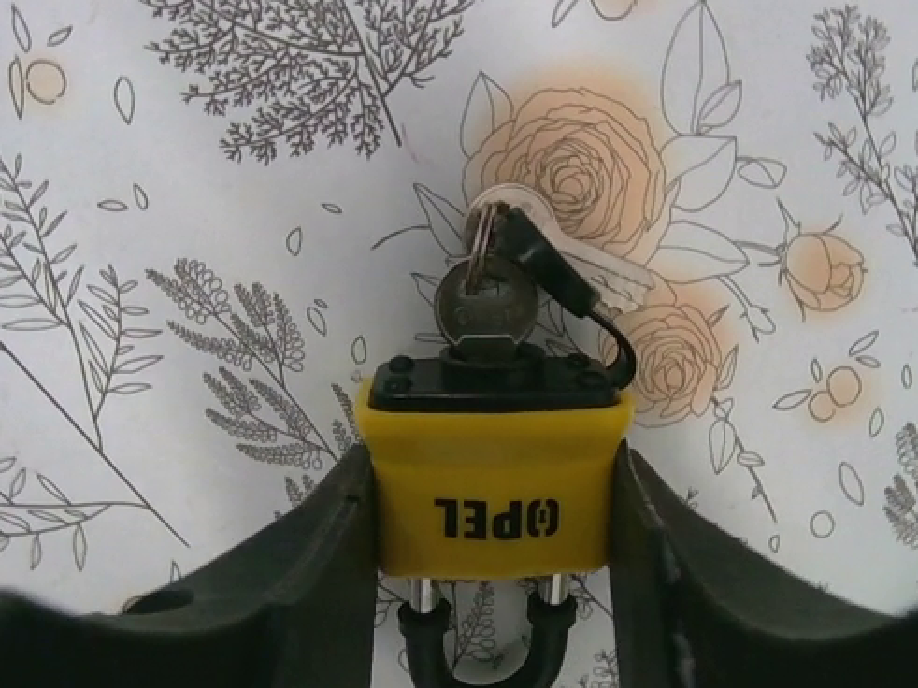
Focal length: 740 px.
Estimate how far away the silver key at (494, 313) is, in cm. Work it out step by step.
Actual size ≈ 1.8 cm
Edge pixels: (443, 277), (526, 335)
Size in the image = √((526 − 443)² + (335 − 277)²) = 101 px
Depth = focal length × actual size / size in the image = 740 × 1.8 / 101 = 13.2 cm
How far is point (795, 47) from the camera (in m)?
0.147
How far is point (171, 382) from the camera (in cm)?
14.6
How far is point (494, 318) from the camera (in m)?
0.133
